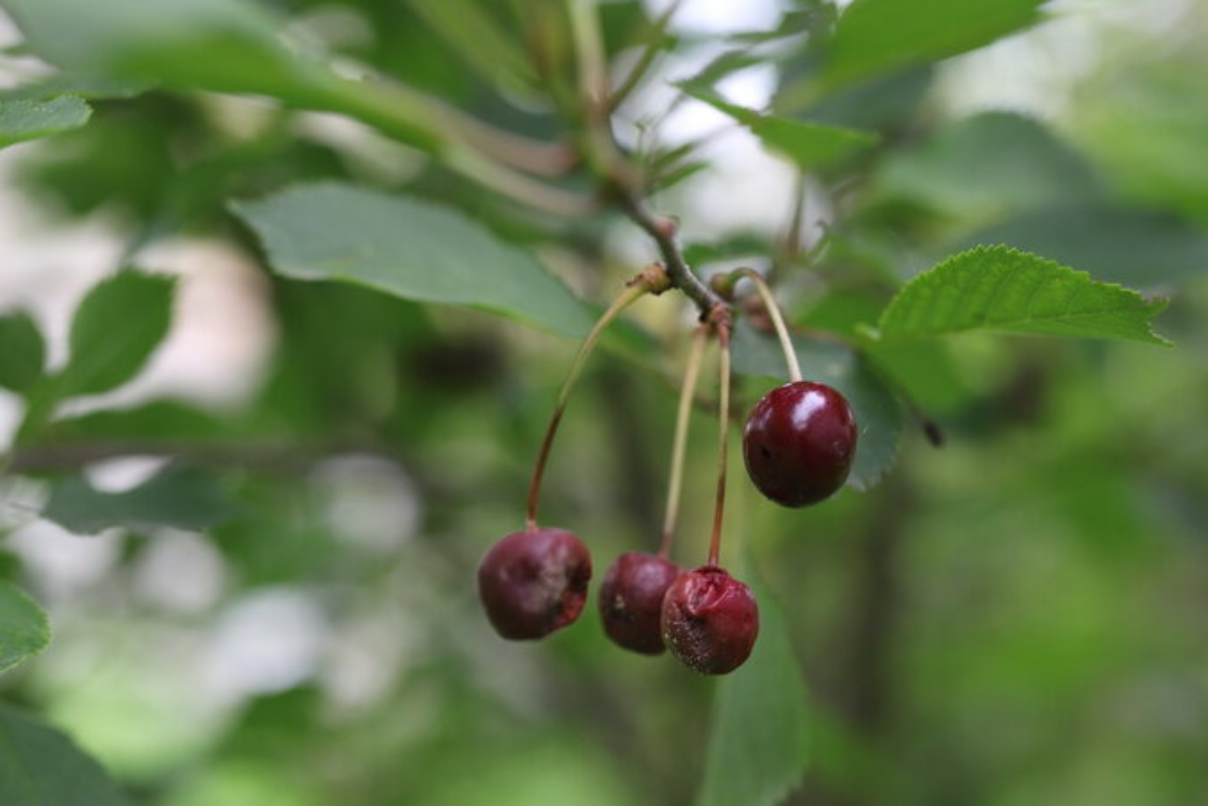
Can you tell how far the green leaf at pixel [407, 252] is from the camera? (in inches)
11.0
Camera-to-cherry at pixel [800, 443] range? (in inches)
9.2
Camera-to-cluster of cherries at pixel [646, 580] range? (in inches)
10.3
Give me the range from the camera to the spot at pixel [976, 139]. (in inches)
14.6
